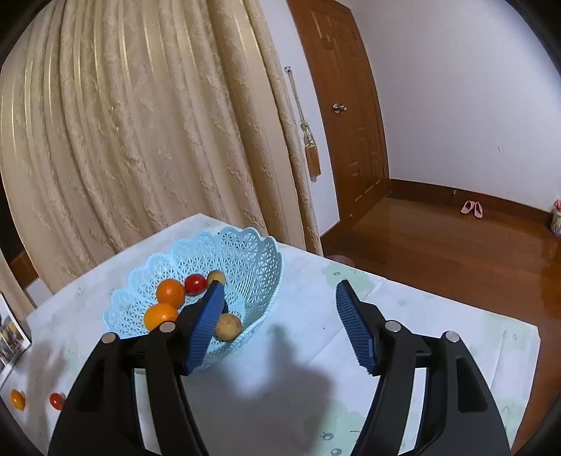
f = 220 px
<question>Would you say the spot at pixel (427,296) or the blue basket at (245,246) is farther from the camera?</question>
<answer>blue basket at (245,246)</answer>
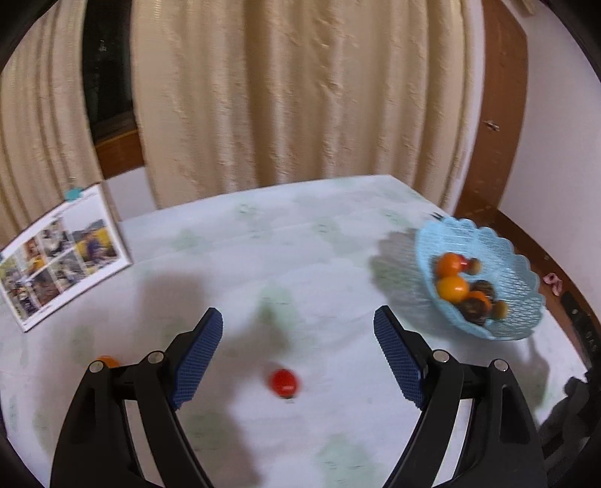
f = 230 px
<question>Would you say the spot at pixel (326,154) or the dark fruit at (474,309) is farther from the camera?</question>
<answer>spot at pixel (326,154)</answer>
